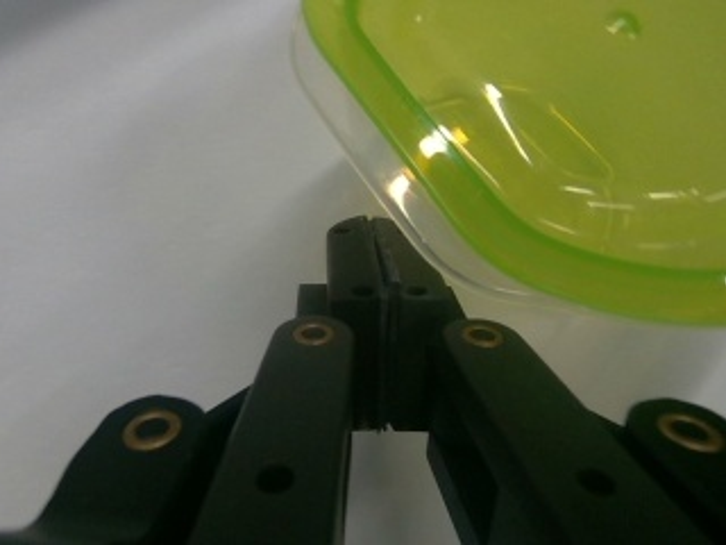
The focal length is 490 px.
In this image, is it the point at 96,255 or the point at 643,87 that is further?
the point at 643,87

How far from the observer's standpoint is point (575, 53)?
16.7 cm

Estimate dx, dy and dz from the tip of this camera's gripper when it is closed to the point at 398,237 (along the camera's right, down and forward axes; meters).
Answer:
(0.004, -0.010, 0.000)

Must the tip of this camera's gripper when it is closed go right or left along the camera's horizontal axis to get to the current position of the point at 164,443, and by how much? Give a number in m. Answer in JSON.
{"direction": "left", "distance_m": 0.028}

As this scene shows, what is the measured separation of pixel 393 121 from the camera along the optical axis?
0.459 ft

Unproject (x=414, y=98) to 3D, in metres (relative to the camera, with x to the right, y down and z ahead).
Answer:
(0.015, -0.050, 0.143)

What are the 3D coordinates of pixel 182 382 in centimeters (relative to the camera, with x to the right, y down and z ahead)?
(-4.2, 2.5, 11.2)

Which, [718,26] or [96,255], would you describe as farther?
[718,26]

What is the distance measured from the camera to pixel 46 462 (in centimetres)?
10.2

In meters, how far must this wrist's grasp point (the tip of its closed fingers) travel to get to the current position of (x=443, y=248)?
0.03

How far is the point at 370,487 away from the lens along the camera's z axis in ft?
0.36

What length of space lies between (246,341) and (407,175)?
62mm

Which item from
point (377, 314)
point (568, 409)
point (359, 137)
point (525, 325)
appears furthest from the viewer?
point (359, 137)

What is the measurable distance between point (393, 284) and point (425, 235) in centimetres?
4.2

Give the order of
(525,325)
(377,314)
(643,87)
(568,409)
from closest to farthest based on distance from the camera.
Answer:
(568,409), (377,314), (525,325), (643,87)

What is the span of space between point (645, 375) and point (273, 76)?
0.433ft

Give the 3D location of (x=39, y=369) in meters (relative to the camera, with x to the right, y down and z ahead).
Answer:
(-0.074, 0.022, 0.108)

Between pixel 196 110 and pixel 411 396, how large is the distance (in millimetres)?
103

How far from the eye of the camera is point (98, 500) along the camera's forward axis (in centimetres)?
5.0

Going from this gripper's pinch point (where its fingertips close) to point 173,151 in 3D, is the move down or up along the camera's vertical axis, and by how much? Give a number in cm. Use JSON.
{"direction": "up", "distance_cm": 3.6}

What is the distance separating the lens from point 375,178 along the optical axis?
13.3 centimetres

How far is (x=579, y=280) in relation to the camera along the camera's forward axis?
0.13m

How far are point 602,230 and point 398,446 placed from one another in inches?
3.20

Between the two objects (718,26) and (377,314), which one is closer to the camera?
(377,314)

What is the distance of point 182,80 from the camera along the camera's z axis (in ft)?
0.46

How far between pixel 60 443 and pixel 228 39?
0.12 m

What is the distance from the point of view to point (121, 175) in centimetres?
12.8
